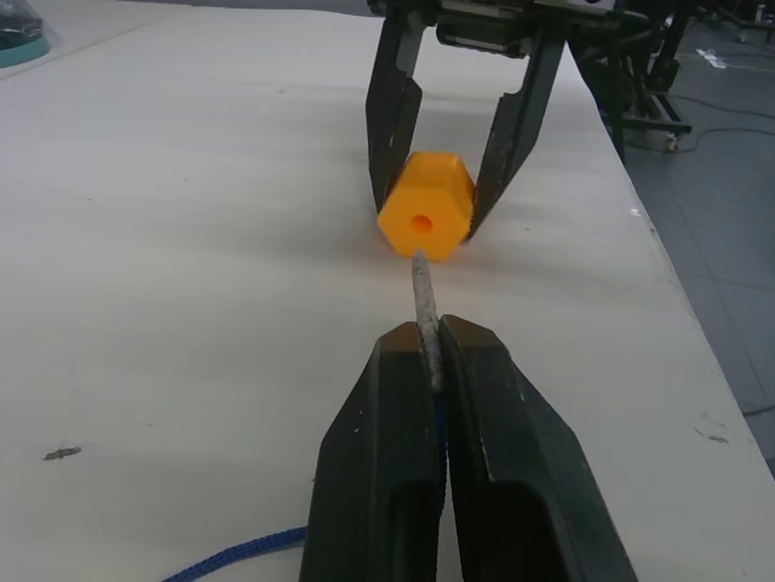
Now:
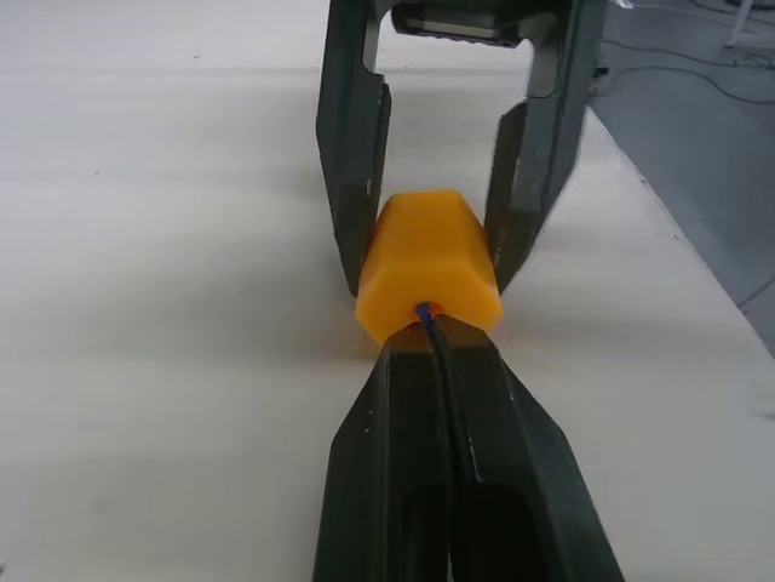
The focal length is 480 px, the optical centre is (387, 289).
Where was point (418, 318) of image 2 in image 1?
moved
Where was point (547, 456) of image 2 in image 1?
on the gripper
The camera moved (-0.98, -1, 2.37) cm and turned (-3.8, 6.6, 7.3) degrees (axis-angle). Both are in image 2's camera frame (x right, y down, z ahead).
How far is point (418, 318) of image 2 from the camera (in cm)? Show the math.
Match in image 1: it moved, so can't triangulate
Depth ≈ 9.9 cm
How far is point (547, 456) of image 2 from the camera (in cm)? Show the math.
Match in image 1: it moves with the camera, so can't triangulate
Depth ≈ 6.2 cm
